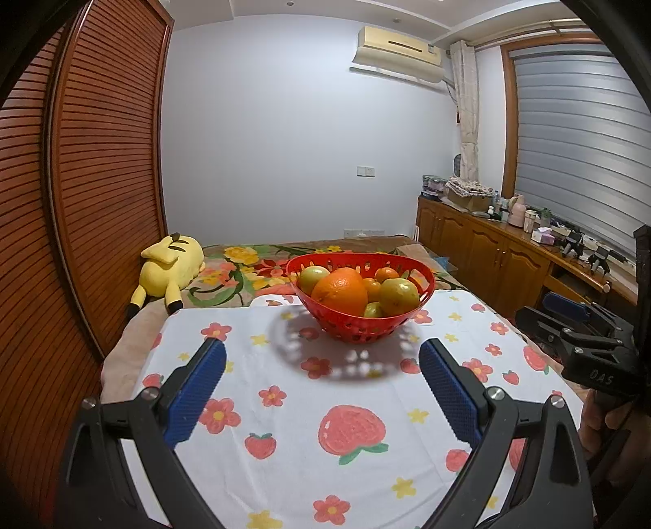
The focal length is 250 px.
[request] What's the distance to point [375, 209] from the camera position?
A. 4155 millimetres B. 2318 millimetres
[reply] B
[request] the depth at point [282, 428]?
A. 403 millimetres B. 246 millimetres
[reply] B
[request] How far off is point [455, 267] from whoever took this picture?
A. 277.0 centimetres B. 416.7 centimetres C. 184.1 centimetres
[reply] C
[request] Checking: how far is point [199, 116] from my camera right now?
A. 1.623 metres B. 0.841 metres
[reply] A
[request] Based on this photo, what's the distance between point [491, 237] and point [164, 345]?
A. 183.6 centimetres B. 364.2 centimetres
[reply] A
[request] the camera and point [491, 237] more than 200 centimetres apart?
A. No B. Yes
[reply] A
